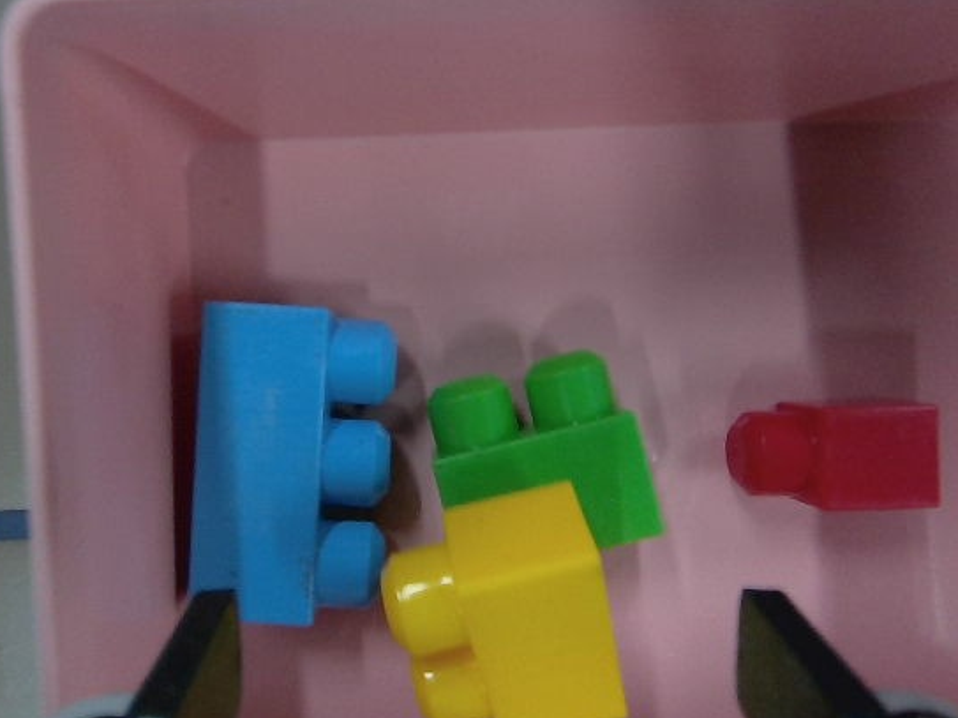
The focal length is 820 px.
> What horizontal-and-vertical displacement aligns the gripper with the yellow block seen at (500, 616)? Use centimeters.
0.6 cm right, 3.4 cm down
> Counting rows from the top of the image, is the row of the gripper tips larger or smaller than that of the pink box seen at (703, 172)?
Larger
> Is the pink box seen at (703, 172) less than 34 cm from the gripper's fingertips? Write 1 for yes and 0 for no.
1
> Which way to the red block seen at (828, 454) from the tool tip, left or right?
Right
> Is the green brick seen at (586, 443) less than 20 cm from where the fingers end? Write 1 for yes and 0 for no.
1
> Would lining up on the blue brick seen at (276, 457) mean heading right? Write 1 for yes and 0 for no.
0
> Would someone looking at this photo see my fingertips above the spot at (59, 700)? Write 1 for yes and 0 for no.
1
